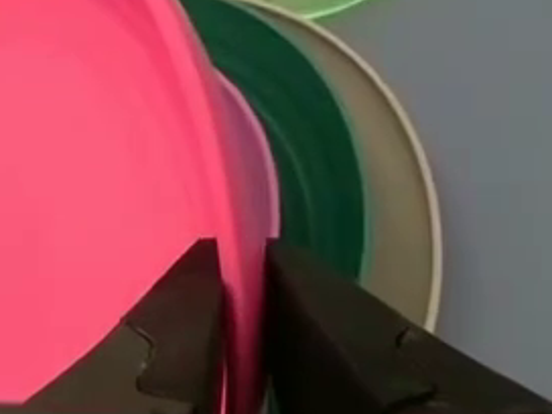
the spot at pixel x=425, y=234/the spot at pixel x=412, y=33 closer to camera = spot at pixel x=425, y=234
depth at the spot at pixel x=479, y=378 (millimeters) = 67
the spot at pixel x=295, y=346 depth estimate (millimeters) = 88
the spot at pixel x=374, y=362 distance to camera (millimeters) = 69
